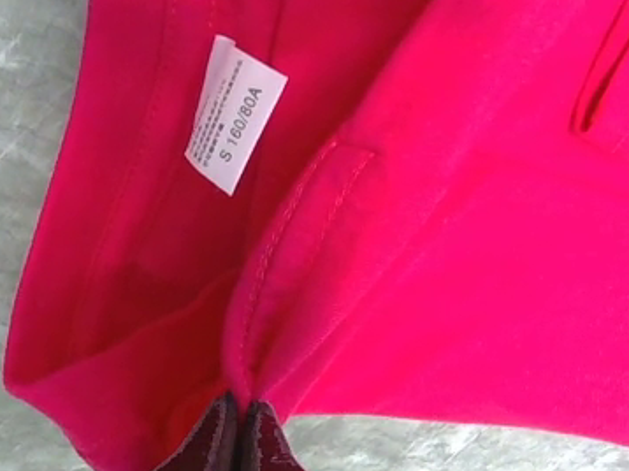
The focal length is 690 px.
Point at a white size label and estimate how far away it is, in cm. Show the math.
Pixel: (238, 115)
Opposite edges: (197, 171), (252, 57)
Size in the image = sqrt((252 - 197)^2 + (171 - 57)^2) = 127 px
Actual size ≈ 2.9 cm
Distance = focal length * actual size / size in the image = 690 * 2.9 / 127 = 15.8 cm
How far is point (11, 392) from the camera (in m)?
0.179
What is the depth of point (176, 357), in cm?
17.6
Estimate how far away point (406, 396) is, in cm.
23.0
